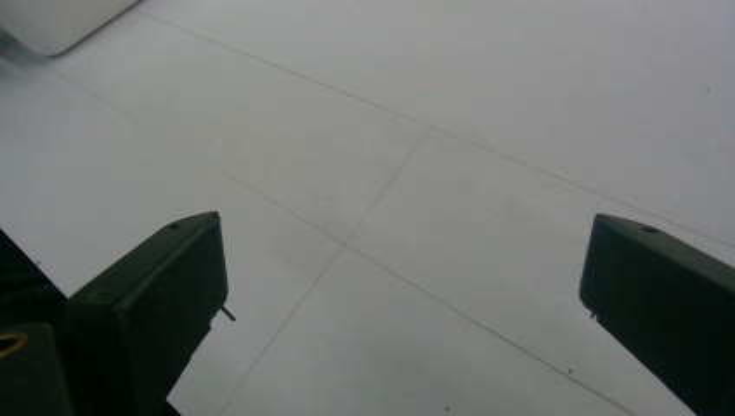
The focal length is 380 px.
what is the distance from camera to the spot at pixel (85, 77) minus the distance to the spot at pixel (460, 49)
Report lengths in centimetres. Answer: 5.0
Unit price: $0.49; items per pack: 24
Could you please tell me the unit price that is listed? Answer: The listed unit price is $0.49.
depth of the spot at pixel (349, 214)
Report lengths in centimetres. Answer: 21.2
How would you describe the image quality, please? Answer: Dim, slightly soft and grainy
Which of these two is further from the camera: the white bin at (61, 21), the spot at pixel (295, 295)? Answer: white bin at (61, 21)
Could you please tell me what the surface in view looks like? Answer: It is a flat, pale grey-white surface marked with thin dark lines that cross each other.
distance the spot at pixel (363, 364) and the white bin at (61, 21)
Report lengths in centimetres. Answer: 37.6
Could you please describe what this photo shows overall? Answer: Two dark gripper fingers reach in from the lower left and lower right, with an empty gap between them. Beneath them is a pale surface crossed by thin straight lines and dotted with a few small dark specks. Part of a whitish object with a rounded corner is visible at the top left.
